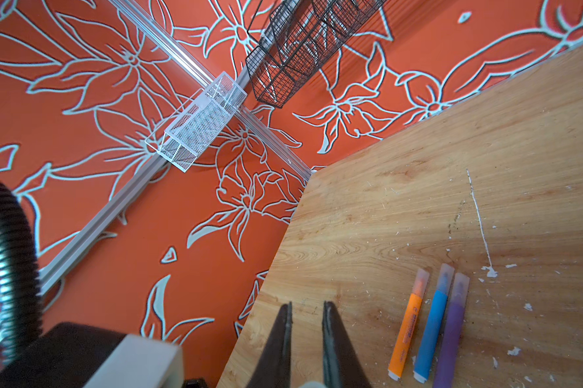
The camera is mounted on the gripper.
<question>If this image is rotated 90 degrees counterclockwise, would the blue pen at [438, 302] end up below or above the gripper?</question>
<answer>Above</answer>
<question>Which way should the orange pen at [399, 355] be pushed to move it toward the middle of the photo, left or right?</question>
<answer>Left</answer>
<question>Suppose the orange pen at [399, 355] and a cup placed at the exact middle of the image trade positions. Which way does the orange pen at [399, 355] travel, right or left?</question>
<answer>Left</answer>
